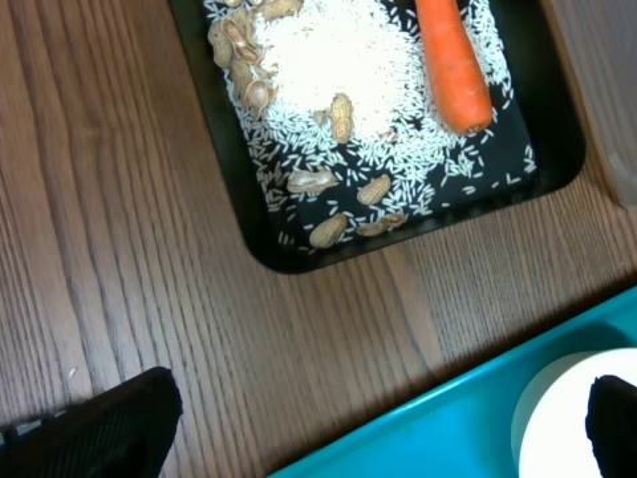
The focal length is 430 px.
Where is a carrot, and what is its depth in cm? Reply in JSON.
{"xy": [458, 86], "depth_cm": 23.5}
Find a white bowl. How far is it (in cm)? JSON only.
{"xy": [550, 442], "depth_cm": 21.6}
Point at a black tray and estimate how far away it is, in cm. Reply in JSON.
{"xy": [544, 98], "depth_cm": 24.8}
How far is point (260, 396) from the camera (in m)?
0.254
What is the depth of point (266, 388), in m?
0.254
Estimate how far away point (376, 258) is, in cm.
26.1
